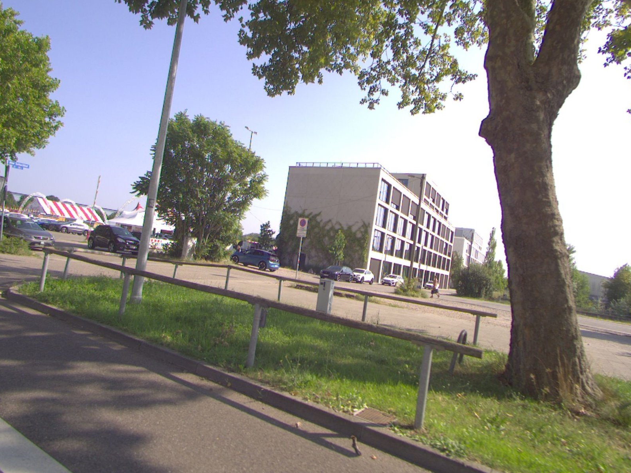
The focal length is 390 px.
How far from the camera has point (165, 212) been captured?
85.7 feet

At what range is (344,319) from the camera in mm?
9186

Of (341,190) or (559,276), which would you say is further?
(341,190)

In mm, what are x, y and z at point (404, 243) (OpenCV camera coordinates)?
(14309, 999, 62943)

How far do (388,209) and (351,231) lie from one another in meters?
7.01

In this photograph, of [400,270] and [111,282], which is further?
[400,270]

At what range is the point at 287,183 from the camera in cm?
5794

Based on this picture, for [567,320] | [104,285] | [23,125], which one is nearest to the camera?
[567,320]

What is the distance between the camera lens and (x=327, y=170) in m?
54.8

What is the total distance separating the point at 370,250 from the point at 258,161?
27364 millimetres

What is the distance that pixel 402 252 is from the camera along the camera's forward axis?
62757 millimetres

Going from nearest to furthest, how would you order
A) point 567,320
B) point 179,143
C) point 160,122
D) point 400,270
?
point 567,320 → point 160,122 → point 179,143 → point 400,270

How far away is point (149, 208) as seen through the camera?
6848 mm

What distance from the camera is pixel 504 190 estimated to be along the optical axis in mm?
5471

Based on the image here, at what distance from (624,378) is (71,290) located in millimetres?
9975

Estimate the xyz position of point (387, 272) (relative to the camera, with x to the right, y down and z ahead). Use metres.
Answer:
(10.91, 5.25, 58.60)

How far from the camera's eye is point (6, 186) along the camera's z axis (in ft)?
50.3

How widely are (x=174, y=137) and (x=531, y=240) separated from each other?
2366 centimetres

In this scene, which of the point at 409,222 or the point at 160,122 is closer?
the point at 160,122

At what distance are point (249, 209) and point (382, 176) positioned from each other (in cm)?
2820

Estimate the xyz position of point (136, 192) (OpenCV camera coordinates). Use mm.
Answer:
(-11340, -2679, 24637)

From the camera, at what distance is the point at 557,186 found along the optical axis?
17.4ft

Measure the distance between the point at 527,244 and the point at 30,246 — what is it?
20.8 m
